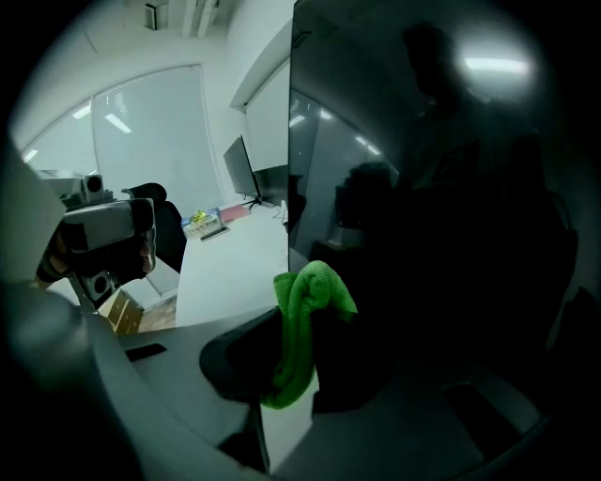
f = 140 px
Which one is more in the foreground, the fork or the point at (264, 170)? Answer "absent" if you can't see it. absent
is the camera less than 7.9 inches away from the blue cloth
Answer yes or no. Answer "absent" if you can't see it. absent
